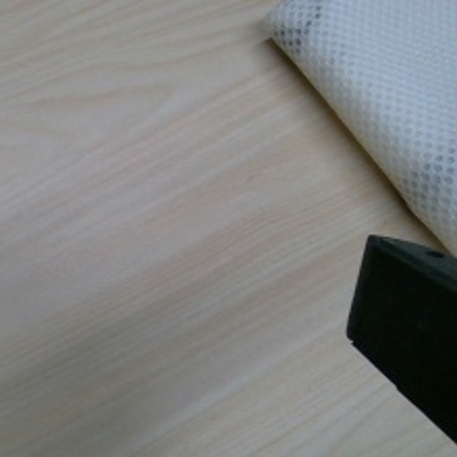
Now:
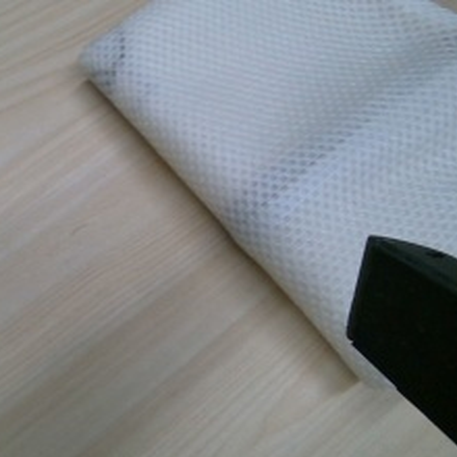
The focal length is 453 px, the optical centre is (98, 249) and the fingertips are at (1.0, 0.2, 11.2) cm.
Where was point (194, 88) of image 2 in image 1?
[389, 54]
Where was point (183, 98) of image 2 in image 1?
[377, 62]
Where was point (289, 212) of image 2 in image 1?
out of view
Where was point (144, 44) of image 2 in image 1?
[342, 6]
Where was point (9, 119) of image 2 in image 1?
[192, 65]
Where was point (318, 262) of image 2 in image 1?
out of view
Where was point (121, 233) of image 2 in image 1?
[295, 186]
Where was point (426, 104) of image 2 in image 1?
out of view
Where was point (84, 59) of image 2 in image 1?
[274, 16]
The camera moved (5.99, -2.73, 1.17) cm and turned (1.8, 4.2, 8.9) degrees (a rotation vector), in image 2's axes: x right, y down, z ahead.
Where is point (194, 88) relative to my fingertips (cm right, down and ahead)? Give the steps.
Match in image 1: (389, 54)
Lens distortion: small
Without the rotation = (389, 54) rotated by (-1.8, -4.2, -8.9) degrees = (310, 40)
Shift in x = 310 - 194 = 116 px
Pixels from centre = 310 - 98 = 212 px
Depth = (focal length × move right - pixels from centre × move ahead) / shift = (453 × 5.99 - 212 × 1.17) / 116 = (2713.47 - 248.04) / 116 = 2465.43 / 116 = 21.3 cm
Right of the camera = (x - centre x) × depth / focal length = (194 - 98) × 21.3 / 453 = 4.5 cm
Down from the camera = (y - centre y) × depth / focal length = (88 - 249) × 21.3 / 453 = -7.6 cm
From the fingertips = (right, down, depth) - fingertips = (4.5, -7.6, 21.3) - (1.0, 0.2, 11.2) = (3.5, -7.8, 10.1) cm
Between the fingers? no
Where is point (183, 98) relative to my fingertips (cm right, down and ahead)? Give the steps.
Match in image 1: (377, 62)
Lens distortion: small
Without the rotation = (377, 62) rotated by (-1.8, -4.2, -8.9) degrees = (301, 49)
Shift in x = 301 - 183 = 118 px
Pixels from centre = 301 - 98 = 203 px
Depth = (focal length × move right - pixels from centre × move ahead) / shift = (453 × 5.99 - 203 × 1.17) / 118 = (2713.47 - 237.51) / 118 = 2475.96 / 118 = 21.0 cm
Right of the camera = (x - centre x) × depth / focal length = (183 - 98) × 21.0 / 453 = 3.9 cm
Down from the camera = (y - centre y) × depth / focal length = (98 - 249) × 21.0 / 453 = -7.0 cm
From the fingertips = (right, down, depth) - fingertips = (3.9, -7.0, 21.0) - (1.0, 0.2, 11.2) = (2.9, -7.2, 9.8) cm
Between the fingers? no
